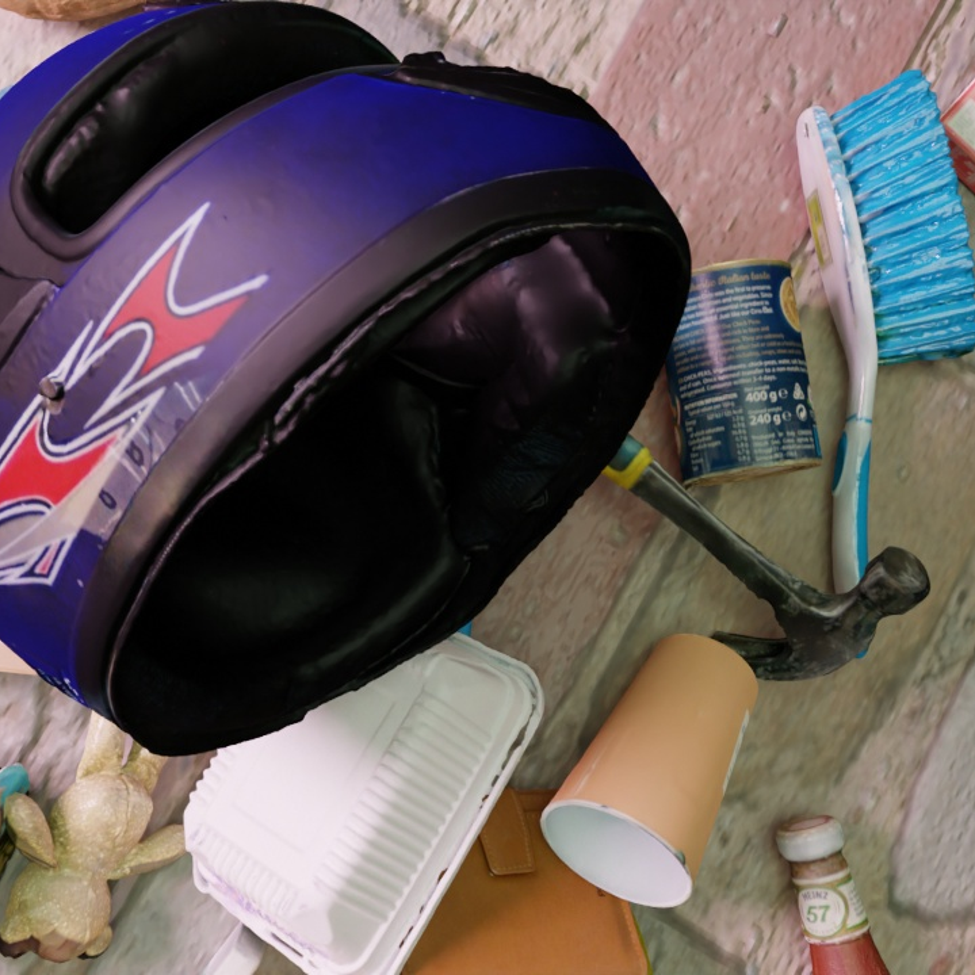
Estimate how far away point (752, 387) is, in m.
0.630
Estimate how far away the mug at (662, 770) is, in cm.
62.4
